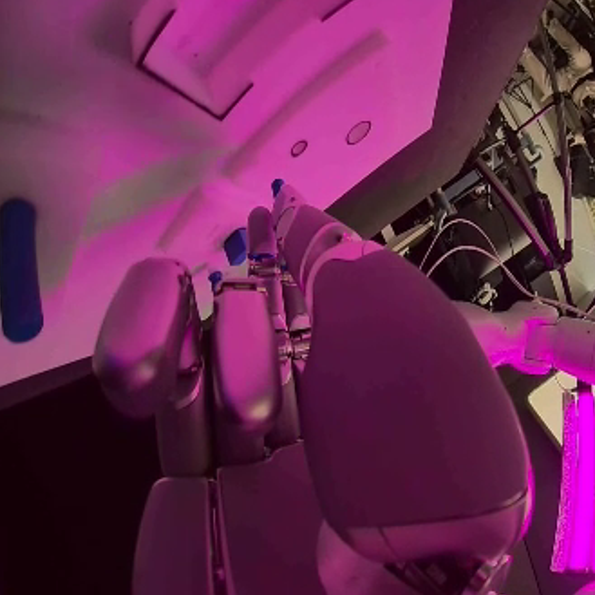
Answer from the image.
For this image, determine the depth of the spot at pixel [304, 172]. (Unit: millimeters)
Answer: The camera is 185 millimeters from the spot at pixel [304, 172].
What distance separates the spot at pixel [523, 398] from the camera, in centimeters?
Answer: The depth is 165.5 centimeters.
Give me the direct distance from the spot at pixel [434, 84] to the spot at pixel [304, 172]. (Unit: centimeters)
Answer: It's about 13.4 centimeters.
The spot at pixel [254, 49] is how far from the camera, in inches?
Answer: It's roughly 3.0 inches from the lens.
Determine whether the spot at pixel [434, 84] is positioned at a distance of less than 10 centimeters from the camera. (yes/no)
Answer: no
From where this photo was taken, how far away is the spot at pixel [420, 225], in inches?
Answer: Somewhere near 54.9 inches.
